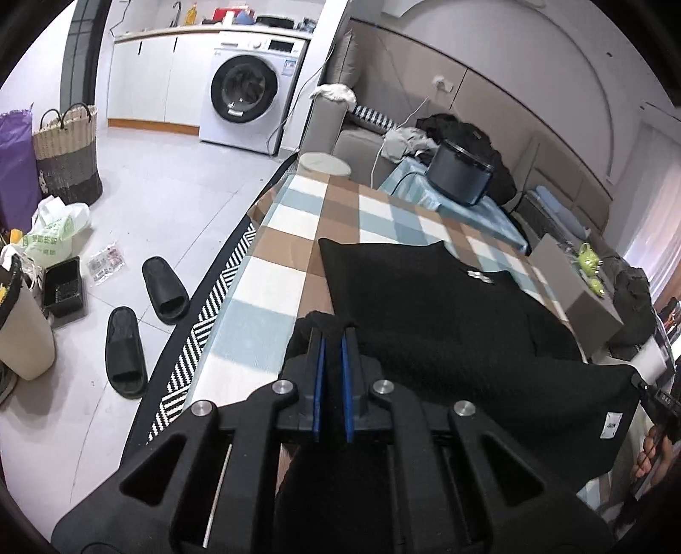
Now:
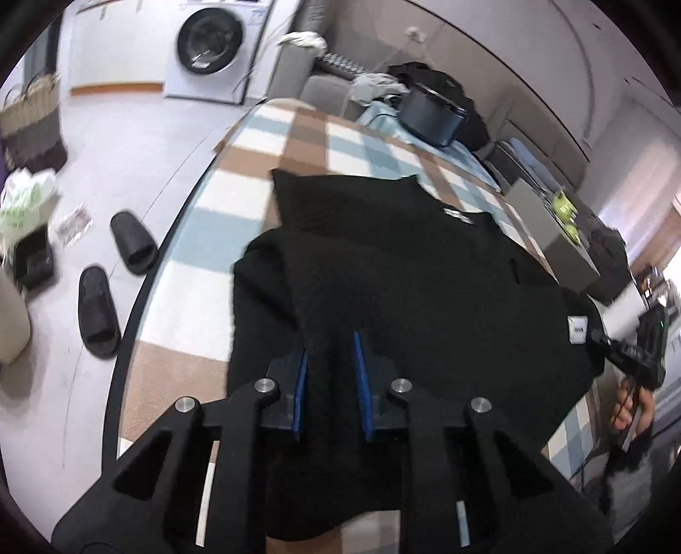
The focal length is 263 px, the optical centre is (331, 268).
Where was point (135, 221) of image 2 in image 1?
[168, 269]
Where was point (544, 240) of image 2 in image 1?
[568, 300]
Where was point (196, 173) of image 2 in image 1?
[230, 225]
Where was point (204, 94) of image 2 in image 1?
[239, 142]
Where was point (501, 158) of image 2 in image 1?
[527, 208]
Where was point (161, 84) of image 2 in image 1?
[196, 128]
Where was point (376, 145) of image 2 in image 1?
[404, 219]
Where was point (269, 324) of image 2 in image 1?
hidden
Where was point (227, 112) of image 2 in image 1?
[261, 163]
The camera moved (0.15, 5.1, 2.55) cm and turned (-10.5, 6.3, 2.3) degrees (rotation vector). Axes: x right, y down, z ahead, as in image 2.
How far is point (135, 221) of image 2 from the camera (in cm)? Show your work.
In image 1: (168, 269)
Lens distortion: too large to triangulate
Depth by eye ≈ 74.0 cm
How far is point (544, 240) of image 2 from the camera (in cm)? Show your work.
In image 1: (568, 300)
Lens distortion: too large to triangulate
Depth by eye ≈ 75.4 cm
